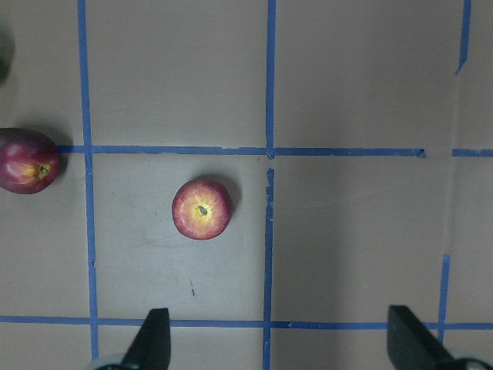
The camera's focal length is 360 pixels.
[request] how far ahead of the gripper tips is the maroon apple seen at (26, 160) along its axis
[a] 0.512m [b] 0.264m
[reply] [b] 0.264m
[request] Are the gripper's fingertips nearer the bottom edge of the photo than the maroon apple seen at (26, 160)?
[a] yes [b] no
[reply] [a] yes
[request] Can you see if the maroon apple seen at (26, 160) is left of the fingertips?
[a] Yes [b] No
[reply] [a] Yes
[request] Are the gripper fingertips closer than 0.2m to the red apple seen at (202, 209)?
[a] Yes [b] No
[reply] [b] No
